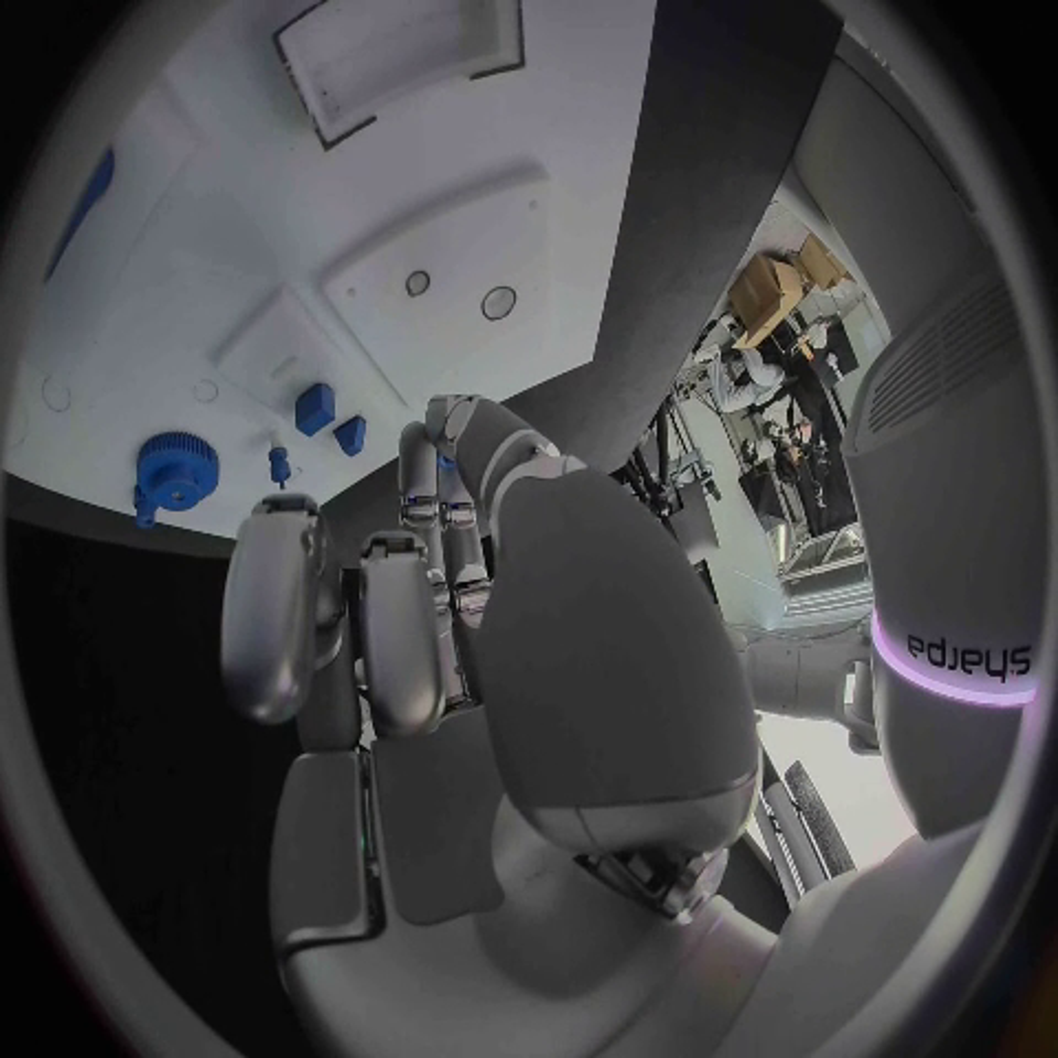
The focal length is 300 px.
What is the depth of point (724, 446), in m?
2.985
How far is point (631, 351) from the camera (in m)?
0.274
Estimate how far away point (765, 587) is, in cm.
286.0
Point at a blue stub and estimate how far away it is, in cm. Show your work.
Location: (314, 408)
Endpoints: (315, 386), (315, 435)
Size in the image = 435 - 386 = 49 px
Real size ≈ 2.2 cm
Depth = focal length * real size / size in the image = 300 * 2.2 / 49 = 13.5 cm
